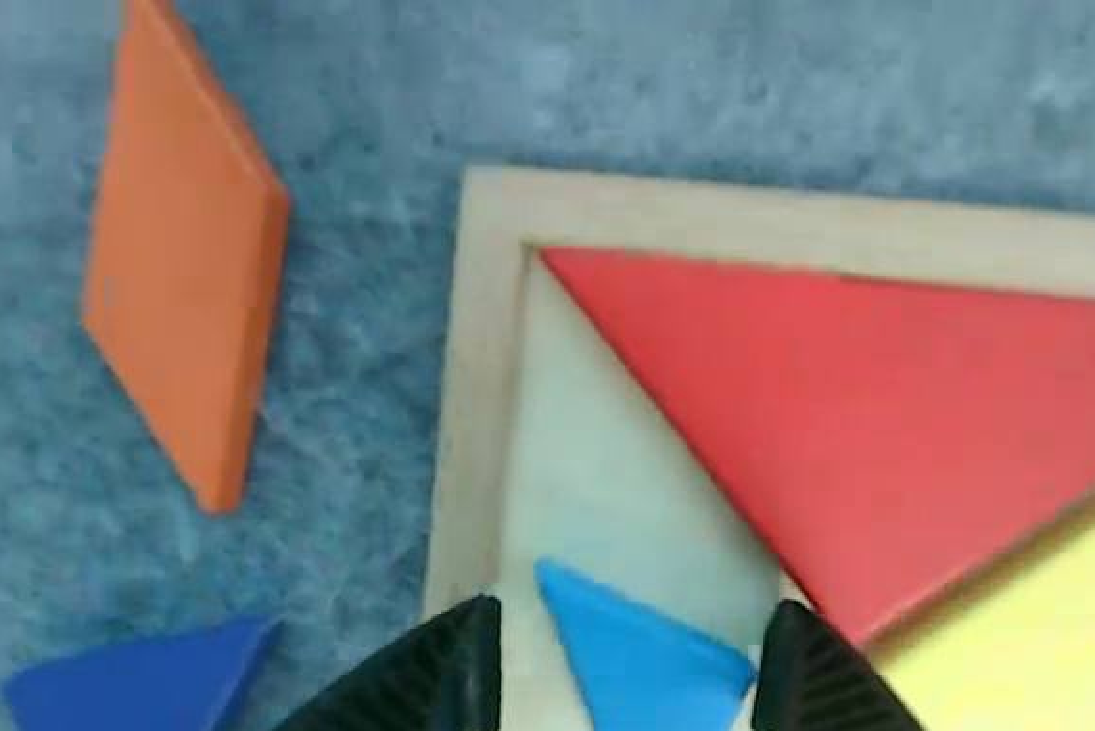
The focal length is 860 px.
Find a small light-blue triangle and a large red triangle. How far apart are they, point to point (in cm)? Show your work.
Small light-blue triangle: pixel (639, 701), depth ≈ 12.3 cm
Large red triangle: pixel (860, 424), depth ≈ 11.3 cm
Offset in the image plane ≈ 4.8 cm
Depth offset = 12.3 − 11.3 = 1.0 cm
Total distance = √(offset in the image plane² + depth offset²) = √(4.8² + 1.0²) = 4.9 cm
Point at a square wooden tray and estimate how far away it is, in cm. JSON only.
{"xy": [478, 384], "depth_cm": 12.0}
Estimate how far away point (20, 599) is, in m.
0.146
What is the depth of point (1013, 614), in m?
0.113
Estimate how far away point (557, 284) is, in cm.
12.1
